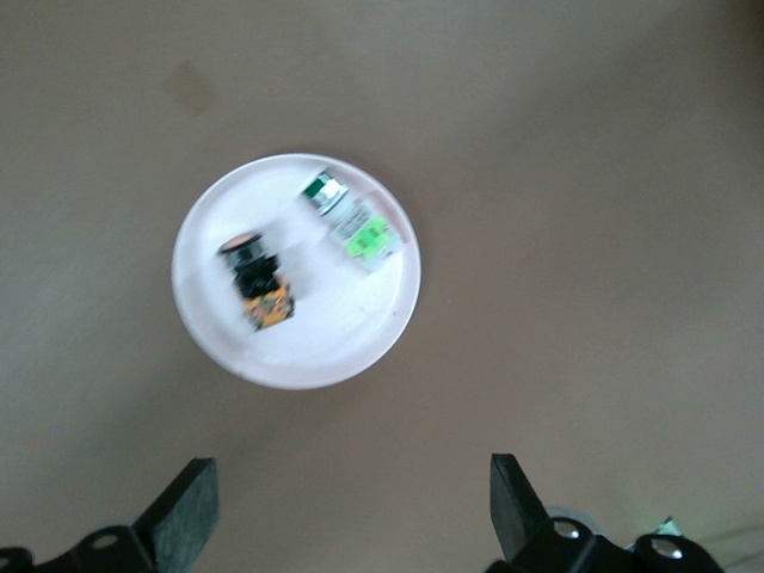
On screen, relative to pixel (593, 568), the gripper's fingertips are higher.
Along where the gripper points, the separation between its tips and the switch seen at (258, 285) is 0.178 m.
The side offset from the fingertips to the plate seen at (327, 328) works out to 0.038 m to the left.
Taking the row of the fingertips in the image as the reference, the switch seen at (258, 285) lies above it.
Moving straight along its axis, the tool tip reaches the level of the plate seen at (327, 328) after 0.223 m.
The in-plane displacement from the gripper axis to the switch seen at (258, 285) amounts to 0.083 m to the left and 0.051 m up.
